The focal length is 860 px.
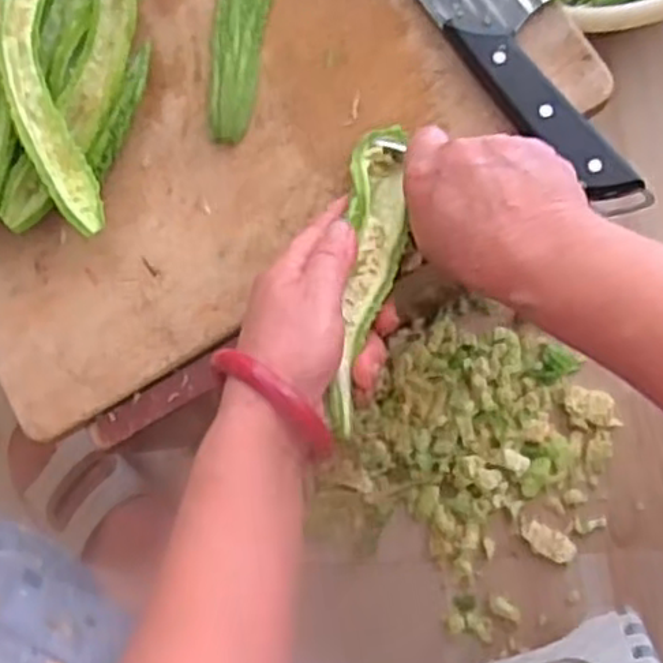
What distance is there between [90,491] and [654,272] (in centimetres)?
48.4

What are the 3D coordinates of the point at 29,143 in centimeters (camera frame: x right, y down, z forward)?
(-16.9, -10.5, 46.6)

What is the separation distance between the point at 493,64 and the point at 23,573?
355 millimetres

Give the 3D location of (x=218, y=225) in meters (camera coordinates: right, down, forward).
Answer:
(-0.067, -0.063, 0.502)

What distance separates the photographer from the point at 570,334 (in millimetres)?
372

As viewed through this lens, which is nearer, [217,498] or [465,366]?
[217,498]

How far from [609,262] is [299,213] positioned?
192 millimetres

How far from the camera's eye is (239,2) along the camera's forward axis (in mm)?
496

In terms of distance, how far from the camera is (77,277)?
1.669 feet

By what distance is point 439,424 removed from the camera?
0.692m

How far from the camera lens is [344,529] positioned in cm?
70.3

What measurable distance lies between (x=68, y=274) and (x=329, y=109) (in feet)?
0.608

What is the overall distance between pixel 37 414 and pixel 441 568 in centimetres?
35.1

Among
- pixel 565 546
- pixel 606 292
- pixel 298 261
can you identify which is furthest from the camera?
pixel 565 546

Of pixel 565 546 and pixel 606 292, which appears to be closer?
pixel 606 292

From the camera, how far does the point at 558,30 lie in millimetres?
485

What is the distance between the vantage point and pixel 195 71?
0.511 meters

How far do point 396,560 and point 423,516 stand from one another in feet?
0.137

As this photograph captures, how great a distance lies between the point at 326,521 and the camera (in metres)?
0.704

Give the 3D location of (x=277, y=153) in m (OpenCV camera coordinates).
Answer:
(-0.032, -0.105, 0.502)

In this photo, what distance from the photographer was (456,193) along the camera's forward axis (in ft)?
1.354

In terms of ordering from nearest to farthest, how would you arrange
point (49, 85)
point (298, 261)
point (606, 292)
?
point (606, 292)
point (298, 261)
point (49, 85)

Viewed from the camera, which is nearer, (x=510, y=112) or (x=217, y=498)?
(x=217, y=498)
